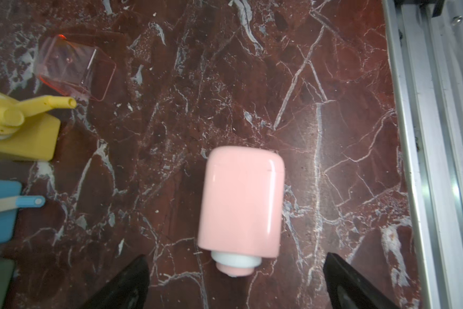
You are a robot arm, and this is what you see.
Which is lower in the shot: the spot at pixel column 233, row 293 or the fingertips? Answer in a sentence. In the shot, the spot at pixel column 233, row 293 appears lower than the fingertips.
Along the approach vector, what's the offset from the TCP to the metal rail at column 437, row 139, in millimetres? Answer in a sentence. The approach-axis offset between the TCP and the metal rail at column 437, row 139 is 122 mm.
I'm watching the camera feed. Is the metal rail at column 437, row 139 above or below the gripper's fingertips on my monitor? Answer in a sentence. The metal rail at column 437, row 139 appears above the gripper's fingertips in the photo.
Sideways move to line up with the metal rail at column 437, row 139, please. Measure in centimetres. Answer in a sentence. The TCP must translate sideways to align with the metal rail at column 437, row 139, by 22.1 cm right.
